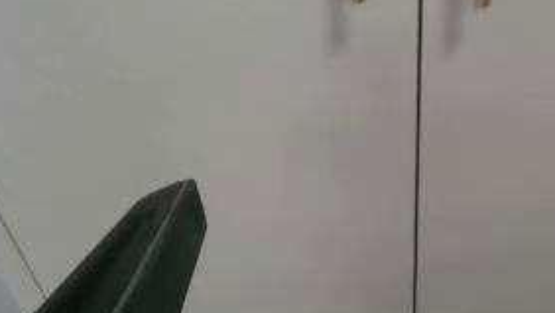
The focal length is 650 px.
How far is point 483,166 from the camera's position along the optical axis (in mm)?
487

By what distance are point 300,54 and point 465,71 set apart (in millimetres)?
116

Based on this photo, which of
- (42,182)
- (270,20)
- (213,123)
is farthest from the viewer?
(42,182)

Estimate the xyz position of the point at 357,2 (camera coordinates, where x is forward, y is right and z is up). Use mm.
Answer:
(428, 52, 99)

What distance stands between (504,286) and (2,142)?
44.7 cm

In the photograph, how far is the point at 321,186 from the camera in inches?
20.94

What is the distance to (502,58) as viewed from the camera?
1.419ft

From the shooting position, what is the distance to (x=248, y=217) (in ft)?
1.871

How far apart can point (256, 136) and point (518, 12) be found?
0.708ft

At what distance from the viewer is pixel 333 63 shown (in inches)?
18.21

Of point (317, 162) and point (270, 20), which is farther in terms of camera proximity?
point (317, 162)

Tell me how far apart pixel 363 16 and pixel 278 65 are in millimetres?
72

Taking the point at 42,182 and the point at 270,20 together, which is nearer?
the point at 270,20

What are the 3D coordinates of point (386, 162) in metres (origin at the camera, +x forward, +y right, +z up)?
(0.505, 0.086, -0.004)

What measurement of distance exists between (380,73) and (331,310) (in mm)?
267

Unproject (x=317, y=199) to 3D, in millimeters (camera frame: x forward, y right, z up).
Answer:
(542, 34, -36)

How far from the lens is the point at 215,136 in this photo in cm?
52.4

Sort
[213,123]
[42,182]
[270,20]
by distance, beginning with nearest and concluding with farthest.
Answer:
[270,20], [213,123], [42,182]

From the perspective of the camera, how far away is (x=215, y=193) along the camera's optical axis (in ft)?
1.843

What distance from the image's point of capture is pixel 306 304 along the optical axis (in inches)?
24.67

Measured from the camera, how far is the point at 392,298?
23.54 inches

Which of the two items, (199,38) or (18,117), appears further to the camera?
(18,117)

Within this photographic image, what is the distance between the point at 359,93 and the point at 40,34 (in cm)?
22.9
